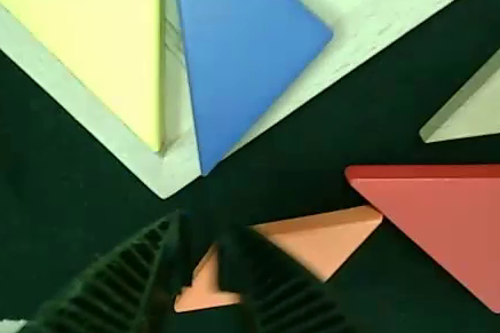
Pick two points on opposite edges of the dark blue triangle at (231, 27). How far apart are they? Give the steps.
Physical span ≈ 3.2 cm
Edges: (182, 34), (315, 16)
Apparent span = √((315 - 182)² + (34 - 16)²) = 134 px
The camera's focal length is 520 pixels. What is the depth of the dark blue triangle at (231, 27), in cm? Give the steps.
Distance = focal length · physical span / apparent span = 520 · 3.2 / 134 = 12.4 cm
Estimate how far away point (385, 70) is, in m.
0.135
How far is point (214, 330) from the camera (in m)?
0.184
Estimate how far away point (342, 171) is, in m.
0.150
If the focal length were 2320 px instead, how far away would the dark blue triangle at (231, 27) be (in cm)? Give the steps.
Distance = focal length · physical span / apparent span = 2320 · 3.2 / 134 = 55.4 cm
